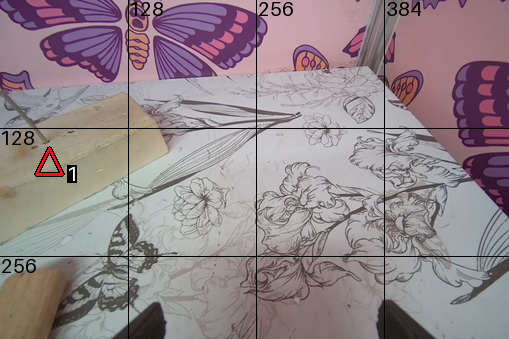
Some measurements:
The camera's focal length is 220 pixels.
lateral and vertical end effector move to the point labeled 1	19.8 centimeters to the left, 2.3 centimeters up
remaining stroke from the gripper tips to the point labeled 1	12.0 centimeters
